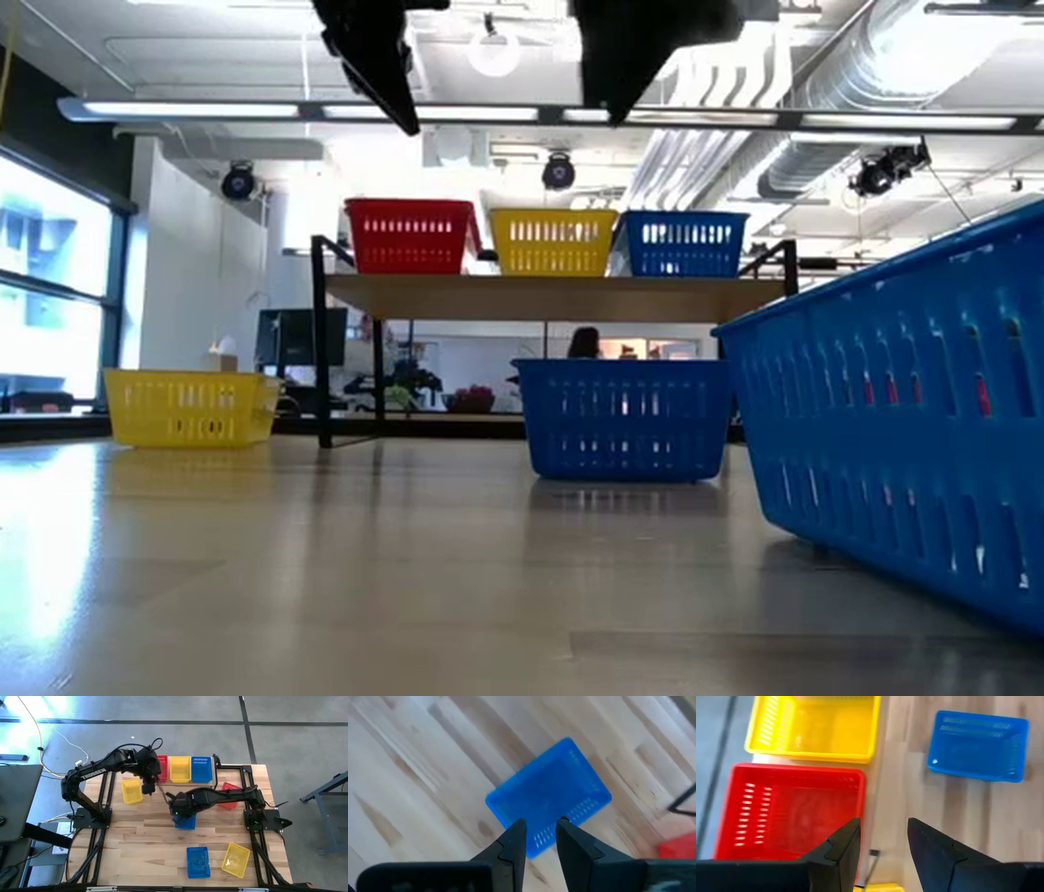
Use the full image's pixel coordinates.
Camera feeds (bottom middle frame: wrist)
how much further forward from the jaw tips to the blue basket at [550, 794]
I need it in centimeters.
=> 19.6 cm.
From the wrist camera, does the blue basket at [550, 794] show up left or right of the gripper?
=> Right.
